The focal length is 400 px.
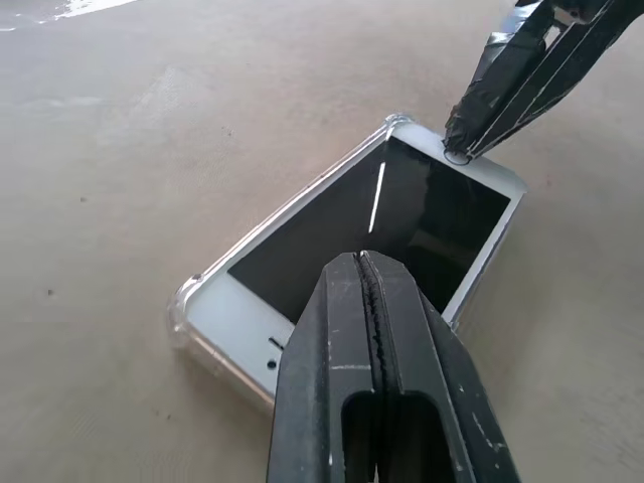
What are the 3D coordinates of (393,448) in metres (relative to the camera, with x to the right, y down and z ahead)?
(0.011, 0.031, 0.059)

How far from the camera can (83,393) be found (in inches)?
3.38

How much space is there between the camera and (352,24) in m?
0.205

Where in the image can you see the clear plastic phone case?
(183,307)

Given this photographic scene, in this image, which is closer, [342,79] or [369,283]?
[369,283]

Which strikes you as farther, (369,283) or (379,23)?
(379,23)

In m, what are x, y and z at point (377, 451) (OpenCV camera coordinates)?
(0.008, 0.032, 0.060)

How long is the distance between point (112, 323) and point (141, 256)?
0.064 ft

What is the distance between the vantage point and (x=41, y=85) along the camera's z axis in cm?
13.1

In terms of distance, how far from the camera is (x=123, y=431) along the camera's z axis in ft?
0.277

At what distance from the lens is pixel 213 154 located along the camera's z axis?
13.2 centimetres

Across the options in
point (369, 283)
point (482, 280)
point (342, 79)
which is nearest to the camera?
point (369, 283)

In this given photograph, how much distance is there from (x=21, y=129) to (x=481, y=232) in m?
0.149

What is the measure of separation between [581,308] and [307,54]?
15.1cm

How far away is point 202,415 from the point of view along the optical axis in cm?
9.0

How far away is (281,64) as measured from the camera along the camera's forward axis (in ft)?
0.557

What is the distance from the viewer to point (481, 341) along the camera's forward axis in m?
0.116

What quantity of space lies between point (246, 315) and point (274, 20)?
5.99 inches
